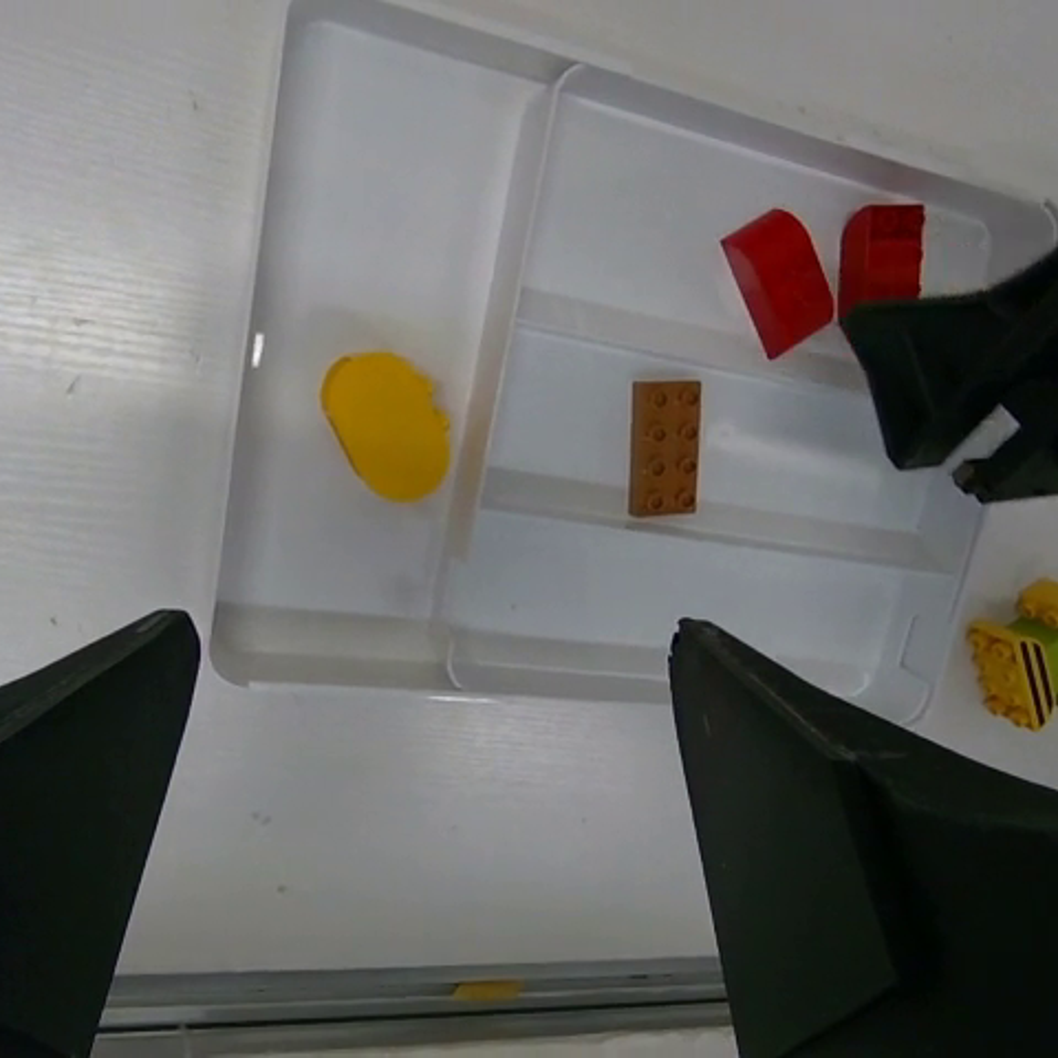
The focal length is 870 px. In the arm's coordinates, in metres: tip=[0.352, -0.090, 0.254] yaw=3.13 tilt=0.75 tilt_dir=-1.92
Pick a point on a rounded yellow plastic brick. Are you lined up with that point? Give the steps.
Rounded yellow plastic brick: at (378, 402)
Going straight down, the gripper lands at: (288, 479)
Error right in the image ≈ 0.034 m
Error up in the image ≈ 0.033 m
Image right, in the arm's axes = (cos(yaw), sin(yaw)) = (cos(3.13), sin(3.13)) = (-1.000, 0.012)
Image up, in the arm's axes = (-sin(yaw), cos(yaw)) = (-0.012, -1.000)
Move = error right × image right + error up × image up = 0.034 × (-1.000, 0.012) + 0.033 × (-0.012, -1.000) = (-0.034, -0.033) m
Target = tip + move = (0.352, -0.090) + (-0.034, -0.033) = (0.318, -0.123) m
Length of the move = √((-0.034)² + (-0.033)²) = 0.047 m
Lined up (within 0.02 m)? 0.047 ≥ 0.02, so no
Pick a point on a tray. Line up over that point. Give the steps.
Tray: at (499, 210)
Going straight down, the gripper lands at: (288, 479)
Error right in the image ≈ 0.093 m
Error up in the image ≈ 0.114 m
Image right, in the arm's axes = (cos(yaw), sin(yaw)) = (cos(3.13), sin(3.13)) = (-1.000, 0.012)
Image up, in the arm's axes = (-sin(yaw), cos(yaw)) = (-0.012, -1.000)
Move = error right × image right + error up × image up = 0.093 × (-1.000, 0.012) + 0.114 × (-0.012, -1.000) = (-0.094, -0.113) m
Target = tip + move = (0.352, -0.090) + (-0.094, -0.113) = (0.258, -0.203) m
Length of the move = √((-0.094)² + (-0.113)²) = 0.147 m
Lined up already (within 0.02 m)? 0.147 ≥ 0.02, so no
